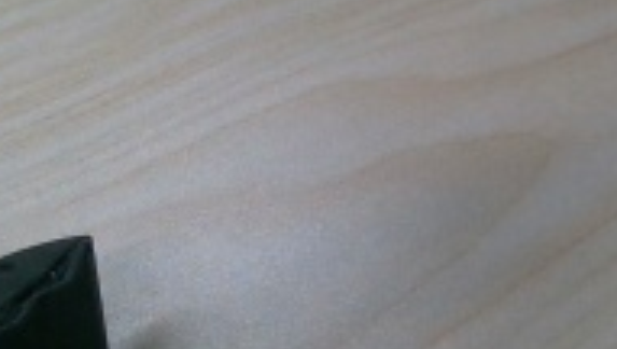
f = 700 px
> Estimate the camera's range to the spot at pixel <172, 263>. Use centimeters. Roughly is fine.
About 11 cm.
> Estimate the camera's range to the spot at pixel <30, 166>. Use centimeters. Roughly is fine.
About 12 cm.
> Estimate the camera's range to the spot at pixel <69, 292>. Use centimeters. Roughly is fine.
About 8 cm.
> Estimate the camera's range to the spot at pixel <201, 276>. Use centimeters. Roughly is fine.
About 10 cm.
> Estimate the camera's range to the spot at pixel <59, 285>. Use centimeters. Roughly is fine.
About 8 cm.
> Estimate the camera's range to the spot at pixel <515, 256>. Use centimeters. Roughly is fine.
About 10 cm.
